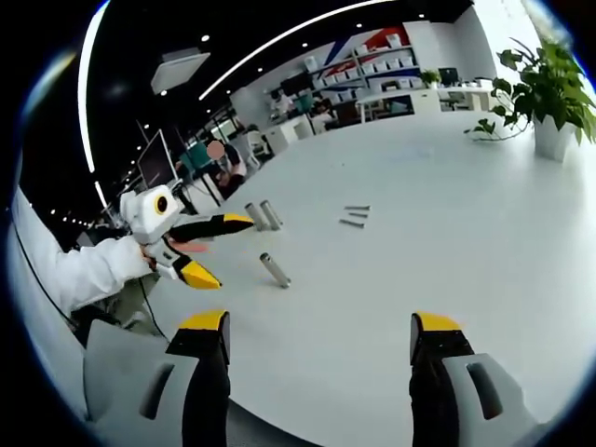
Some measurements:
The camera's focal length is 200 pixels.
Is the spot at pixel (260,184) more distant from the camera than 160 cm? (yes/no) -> No
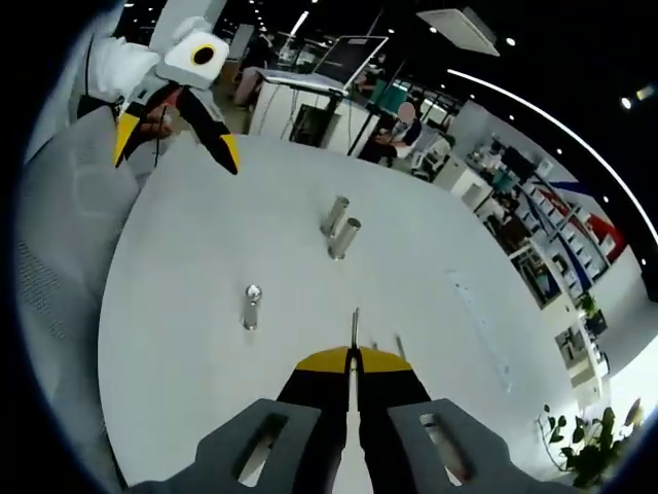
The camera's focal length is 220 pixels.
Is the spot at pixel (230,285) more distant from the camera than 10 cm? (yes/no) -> Yes
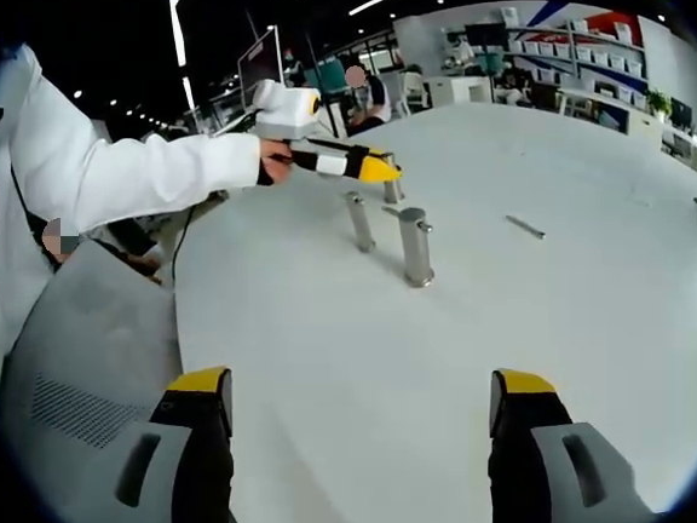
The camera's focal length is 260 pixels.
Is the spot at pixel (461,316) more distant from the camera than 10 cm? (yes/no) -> Yes
